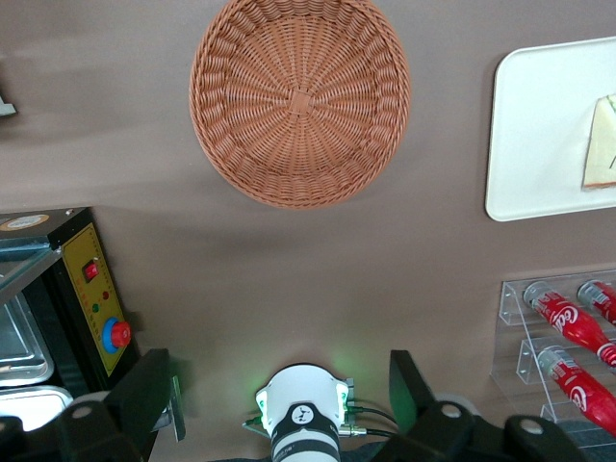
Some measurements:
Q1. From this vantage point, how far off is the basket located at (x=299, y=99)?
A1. It's about 53.1 centimeters away.

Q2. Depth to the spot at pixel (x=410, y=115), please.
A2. Depth: 56.2 centimeters.

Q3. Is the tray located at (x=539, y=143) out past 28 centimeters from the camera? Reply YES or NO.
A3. YES

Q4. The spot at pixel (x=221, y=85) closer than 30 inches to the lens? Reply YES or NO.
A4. YES

